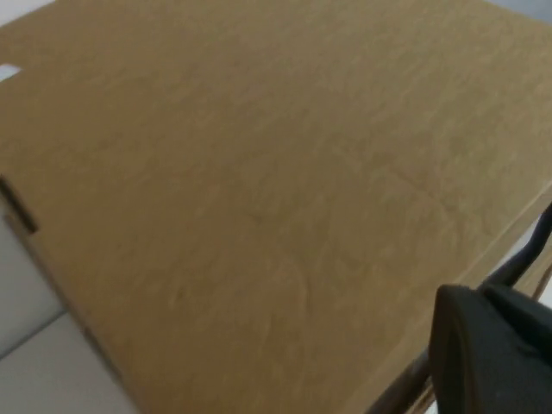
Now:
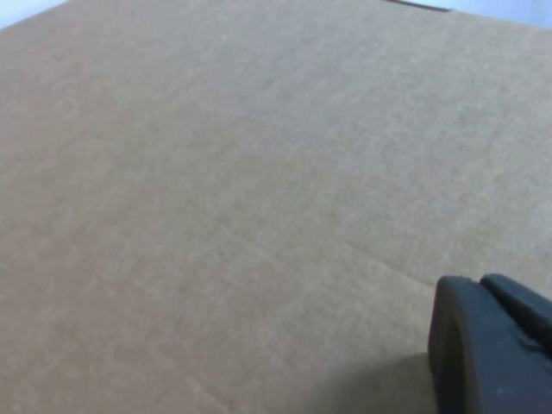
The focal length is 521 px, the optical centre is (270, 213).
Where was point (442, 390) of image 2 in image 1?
on the gripper
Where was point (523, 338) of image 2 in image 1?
on the gripper
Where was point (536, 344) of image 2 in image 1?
on the gripper
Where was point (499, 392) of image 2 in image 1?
on the gripper
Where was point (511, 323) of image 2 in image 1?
on the gripper
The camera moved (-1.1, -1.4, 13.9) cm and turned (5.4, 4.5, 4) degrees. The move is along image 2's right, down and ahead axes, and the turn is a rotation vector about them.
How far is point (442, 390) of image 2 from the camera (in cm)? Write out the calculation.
Match in image 1: it moves with the camera, so can't triangulate
Depth: about 10.8 cm
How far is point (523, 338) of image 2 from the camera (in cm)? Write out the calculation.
Match in image 1: it moves with the camera, so can't triangulate
Depth: about 8.9 cm
